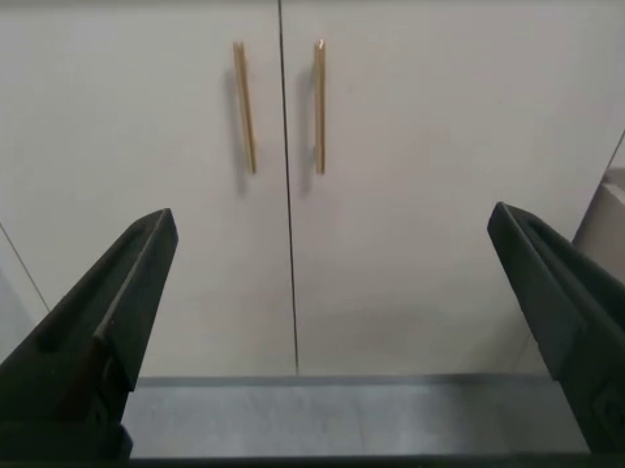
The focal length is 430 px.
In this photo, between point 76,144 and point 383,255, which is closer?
point 76,144

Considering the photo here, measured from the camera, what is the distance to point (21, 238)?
0.553m

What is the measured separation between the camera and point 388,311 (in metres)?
0.659

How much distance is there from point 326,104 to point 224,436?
0.625 meters

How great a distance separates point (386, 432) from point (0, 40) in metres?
0.796

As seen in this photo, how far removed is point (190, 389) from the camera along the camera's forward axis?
2.774 ft

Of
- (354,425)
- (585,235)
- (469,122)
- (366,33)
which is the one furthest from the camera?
(354,425)

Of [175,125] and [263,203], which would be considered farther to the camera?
[263,203]

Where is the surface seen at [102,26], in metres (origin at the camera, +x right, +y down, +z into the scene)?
(-0.196, -0.194, 0.397)

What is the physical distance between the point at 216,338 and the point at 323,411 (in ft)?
0.894

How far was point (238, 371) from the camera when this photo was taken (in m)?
0.746

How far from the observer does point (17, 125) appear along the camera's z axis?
0.457 m

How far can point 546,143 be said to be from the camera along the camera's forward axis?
487mm

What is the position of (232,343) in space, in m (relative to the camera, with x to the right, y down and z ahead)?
(-0.130, 0.180, 0.698)

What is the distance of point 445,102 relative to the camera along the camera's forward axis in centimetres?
45.2

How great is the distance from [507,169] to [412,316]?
0.270 meters

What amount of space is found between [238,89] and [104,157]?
0.621ft

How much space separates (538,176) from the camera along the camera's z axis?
0.513 m

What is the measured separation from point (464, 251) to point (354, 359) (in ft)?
0.909

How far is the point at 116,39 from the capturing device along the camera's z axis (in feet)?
1.329

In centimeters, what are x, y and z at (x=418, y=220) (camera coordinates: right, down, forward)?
(13.6, -1.7, 55.0)

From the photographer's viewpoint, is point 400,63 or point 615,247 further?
point 615,247

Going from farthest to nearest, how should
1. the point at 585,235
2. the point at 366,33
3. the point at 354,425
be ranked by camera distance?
the point at 354,425 > the point at 585,235 > the point at 366,33
